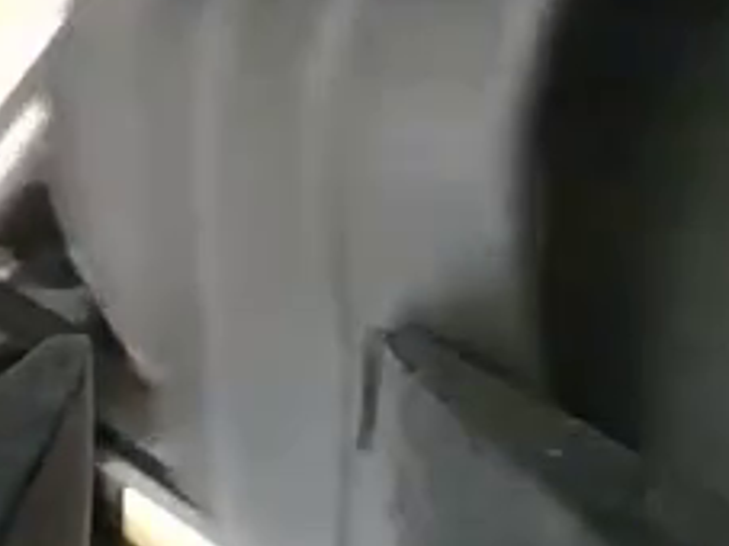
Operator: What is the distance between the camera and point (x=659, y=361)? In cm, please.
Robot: About 13.2 centimetres.
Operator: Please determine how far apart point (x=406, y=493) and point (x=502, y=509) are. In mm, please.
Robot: Estimated: 19 millimetres.
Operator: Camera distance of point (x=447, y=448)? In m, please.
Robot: Depth: 0.089 metres.
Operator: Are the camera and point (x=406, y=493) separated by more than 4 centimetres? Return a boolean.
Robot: True
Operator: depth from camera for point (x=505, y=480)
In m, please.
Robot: Roughly 0.080 metres.
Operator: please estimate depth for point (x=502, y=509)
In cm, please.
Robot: That's 8.1 centimetres.
